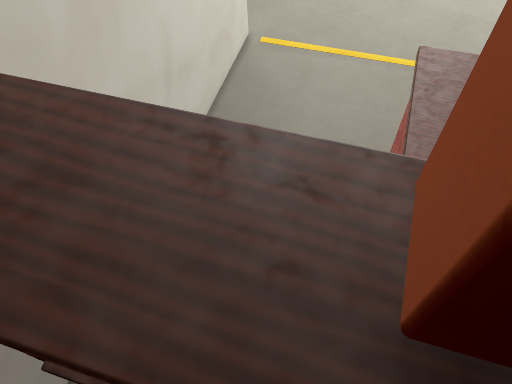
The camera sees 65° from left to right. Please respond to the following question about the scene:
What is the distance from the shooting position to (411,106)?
154.6 cm

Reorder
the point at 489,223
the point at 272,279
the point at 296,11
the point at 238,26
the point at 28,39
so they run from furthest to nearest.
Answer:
the point at 296,11 > the point at 238,26 > the point at 28,39 > the point at 272,279 > the point at 489,223

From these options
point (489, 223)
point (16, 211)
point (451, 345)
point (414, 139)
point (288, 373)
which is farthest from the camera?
point (414, 139)

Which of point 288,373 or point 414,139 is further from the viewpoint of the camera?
point 414,139

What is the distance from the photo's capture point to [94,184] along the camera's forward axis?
405 millimetres

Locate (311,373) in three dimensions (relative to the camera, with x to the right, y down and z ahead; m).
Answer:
(0.041, 0.135, 0.300)

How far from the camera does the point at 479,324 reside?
0.674 ft

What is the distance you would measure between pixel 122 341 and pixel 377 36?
125.52 inches

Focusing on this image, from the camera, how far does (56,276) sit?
0.351 metres

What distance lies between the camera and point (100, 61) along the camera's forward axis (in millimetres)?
1486

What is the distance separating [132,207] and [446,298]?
0.288 m

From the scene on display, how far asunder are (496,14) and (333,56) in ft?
4.526

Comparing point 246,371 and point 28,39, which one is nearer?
point 246,371

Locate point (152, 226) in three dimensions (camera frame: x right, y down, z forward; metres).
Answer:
(-0.096, 0.032, 0.376)

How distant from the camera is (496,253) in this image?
0.152 m

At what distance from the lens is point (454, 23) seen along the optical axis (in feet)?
10.181

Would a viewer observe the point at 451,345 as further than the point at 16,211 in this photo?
No

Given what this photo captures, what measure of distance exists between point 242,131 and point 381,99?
2.456 meters

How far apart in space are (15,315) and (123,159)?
0.566ft

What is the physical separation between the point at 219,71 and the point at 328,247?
2512mm

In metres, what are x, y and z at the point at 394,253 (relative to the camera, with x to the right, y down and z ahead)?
(0.120, 0.053, 0.351)

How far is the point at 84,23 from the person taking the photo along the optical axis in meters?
1.359

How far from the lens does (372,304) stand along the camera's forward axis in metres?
0.327
